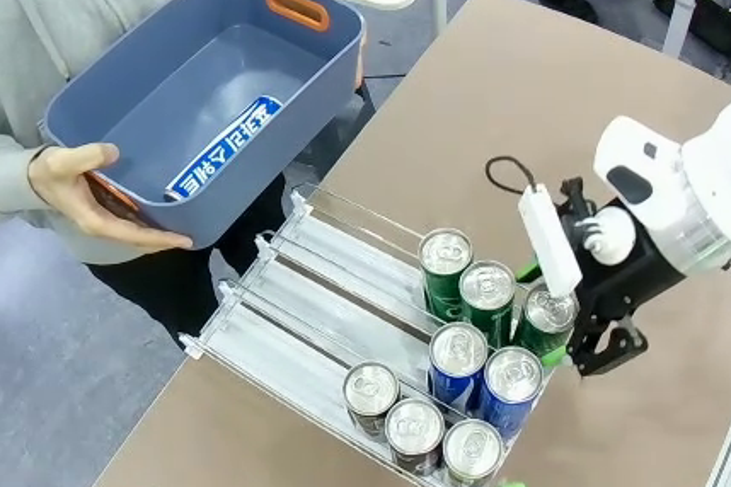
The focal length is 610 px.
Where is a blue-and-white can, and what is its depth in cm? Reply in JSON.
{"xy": [457, 346], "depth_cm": 53.0}
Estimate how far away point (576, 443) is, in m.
0.61
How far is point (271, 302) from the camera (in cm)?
73.3
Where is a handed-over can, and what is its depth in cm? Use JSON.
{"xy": [512, 377], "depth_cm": 50.9}
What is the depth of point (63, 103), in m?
0.54
